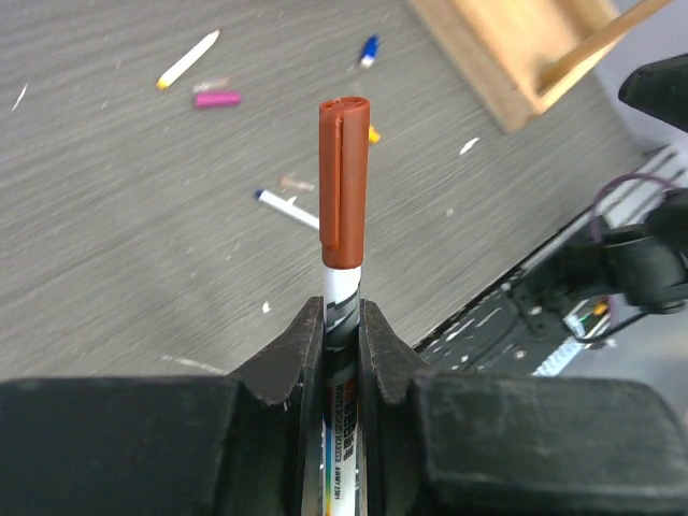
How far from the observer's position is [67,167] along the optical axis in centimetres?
35.1

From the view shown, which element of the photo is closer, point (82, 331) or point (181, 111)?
point (82, 331)

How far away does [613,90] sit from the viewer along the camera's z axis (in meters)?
0.624

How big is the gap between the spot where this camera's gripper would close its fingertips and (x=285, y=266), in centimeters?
26.1

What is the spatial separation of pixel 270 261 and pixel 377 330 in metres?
0.300

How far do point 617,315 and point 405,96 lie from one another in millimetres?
391

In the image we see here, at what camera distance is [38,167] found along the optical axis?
34.3cm

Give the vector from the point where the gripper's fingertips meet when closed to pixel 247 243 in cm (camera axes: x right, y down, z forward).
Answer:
(-8.8, -3.3, 24.6)

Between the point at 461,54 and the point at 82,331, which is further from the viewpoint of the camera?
the point at 461,54

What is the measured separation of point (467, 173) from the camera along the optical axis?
19.67 inches

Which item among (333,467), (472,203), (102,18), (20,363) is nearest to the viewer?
(333,467)

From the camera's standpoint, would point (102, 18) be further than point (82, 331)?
Yes

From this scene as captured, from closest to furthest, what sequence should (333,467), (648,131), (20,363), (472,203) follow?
(333,467), (20,363), (472,203), (648,131)

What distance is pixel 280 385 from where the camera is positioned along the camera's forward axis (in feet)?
0.246

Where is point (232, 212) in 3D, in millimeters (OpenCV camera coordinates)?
(-105, -45, 395)

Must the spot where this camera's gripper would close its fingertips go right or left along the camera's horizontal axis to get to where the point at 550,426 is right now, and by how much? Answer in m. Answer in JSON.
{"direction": "right", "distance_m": 0.018}

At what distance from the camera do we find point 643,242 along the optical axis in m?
0.403

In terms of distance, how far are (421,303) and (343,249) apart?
356 millimetres

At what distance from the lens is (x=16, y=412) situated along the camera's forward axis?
32 millimetres

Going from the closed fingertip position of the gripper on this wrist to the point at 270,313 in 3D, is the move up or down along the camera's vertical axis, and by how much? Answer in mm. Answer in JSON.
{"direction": "down", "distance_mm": 32}

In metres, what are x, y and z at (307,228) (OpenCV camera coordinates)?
(-0.036, -0.032, 0.418)

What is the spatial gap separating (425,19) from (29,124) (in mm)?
434

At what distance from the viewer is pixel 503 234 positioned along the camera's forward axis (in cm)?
50.6

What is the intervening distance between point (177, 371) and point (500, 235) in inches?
14.97

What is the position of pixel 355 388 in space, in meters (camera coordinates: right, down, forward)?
(0.003, 0.038, 0.123)

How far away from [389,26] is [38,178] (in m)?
0.399

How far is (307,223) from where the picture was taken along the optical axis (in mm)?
415
